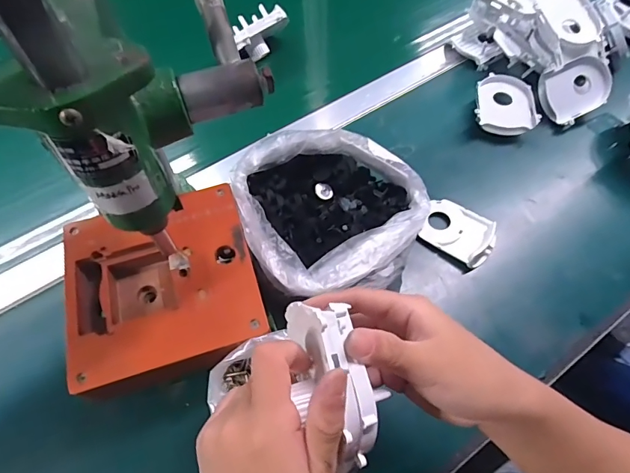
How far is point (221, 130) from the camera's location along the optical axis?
1.12 m

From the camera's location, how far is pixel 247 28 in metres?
0.54

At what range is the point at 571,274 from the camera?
42.2cm

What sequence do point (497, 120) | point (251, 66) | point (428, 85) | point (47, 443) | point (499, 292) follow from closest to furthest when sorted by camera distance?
point (251, 66)
point (47, 443)
point (499, 292)
point (497, 120)
point (428, 85)

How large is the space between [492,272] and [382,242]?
125 mm

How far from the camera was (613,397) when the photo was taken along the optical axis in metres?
0.57

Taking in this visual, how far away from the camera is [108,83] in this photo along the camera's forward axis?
181 millimetres

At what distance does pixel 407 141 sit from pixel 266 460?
404mm

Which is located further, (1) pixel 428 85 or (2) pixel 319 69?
(2) pixel 319 69

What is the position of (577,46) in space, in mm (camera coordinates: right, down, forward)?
(321, -232, 515)

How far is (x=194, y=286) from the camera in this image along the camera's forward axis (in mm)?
345

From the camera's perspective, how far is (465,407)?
0.23 m

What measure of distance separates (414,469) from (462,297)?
0.527ft

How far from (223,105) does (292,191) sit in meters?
0.23

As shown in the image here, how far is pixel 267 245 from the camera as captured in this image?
14.81 inches

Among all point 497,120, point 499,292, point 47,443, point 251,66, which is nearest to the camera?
point 251,66

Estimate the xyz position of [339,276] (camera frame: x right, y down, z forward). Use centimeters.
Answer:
(2.1, 3.5, 36.7)

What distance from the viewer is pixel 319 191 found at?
0.45 metres

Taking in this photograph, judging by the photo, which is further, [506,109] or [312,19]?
[312,19]

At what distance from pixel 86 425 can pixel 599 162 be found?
1.984ft

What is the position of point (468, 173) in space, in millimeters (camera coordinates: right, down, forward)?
(176, -72, 483)

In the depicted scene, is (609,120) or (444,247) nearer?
(444,247)

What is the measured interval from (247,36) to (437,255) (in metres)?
0.36
